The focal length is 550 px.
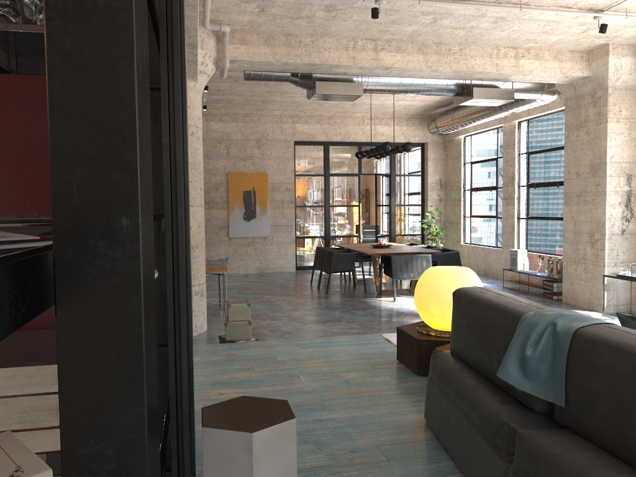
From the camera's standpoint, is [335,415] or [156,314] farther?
[335,415]

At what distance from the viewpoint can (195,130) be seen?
6.58m

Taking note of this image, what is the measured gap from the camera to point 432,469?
7.34 feet

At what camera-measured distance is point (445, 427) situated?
2.40m

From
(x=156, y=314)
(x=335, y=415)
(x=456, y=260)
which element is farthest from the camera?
(x=456, y=260)

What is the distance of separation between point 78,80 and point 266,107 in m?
12.6

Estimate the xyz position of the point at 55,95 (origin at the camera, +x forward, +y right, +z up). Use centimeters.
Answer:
(25, -12, 7)

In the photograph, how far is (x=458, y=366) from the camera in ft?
7.92

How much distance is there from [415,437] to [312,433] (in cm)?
48

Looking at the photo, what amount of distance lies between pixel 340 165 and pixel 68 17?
44.0ft

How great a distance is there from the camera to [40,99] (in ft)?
4.39

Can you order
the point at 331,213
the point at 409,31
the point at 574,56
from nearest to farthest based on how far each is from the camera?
the point at 409,31 < the point at 574,56 < the point at 331,213

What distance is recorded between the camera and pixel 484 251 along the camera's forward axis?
39.5 ft

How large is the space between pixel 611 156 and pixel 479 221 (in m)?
4.83

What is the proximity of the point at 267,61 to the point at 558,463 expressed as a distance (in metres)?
6.06

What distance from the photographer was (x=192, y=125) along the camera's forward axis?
21.4ft

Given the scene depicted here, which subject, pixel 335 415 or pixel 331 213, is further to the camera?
pixel 331 213

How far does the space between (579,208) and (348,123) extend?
6434 mm

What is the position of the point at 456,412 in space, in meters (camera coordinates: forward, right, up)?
(2.27, 0.57, -0.72)

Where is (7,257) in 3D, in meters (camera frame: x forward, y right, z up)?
(0.25, -0.14, -0.01)

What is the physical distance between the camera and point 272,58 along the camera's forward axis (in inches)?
266

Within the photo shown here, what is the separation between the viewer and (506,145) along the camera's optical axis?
11.1 meters

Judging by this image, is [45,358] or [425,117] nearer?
[45,358]
